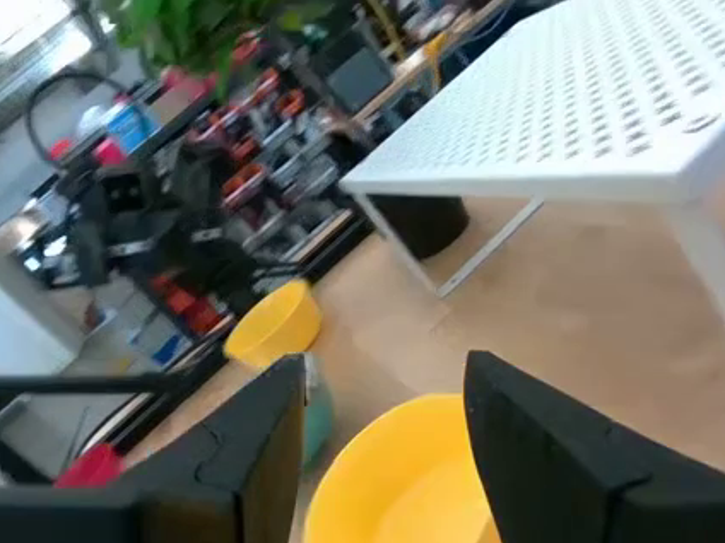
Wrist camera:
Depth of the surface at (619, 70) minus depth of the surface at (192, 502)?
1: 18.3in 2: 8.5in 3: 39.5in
2
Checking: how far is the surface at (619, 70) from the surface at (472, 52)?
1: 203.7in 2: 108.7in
2
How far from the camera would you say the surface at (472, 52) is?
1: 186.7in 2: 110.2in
2
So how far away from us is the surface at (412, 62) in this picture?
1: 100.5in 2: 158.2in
1
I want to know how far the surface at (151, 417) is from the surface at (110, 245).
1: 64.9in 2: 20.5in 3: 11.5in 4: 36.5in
3
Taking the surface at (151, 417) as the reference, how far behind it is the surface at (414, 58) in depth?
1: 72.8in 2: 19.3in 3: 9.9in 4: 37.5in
1
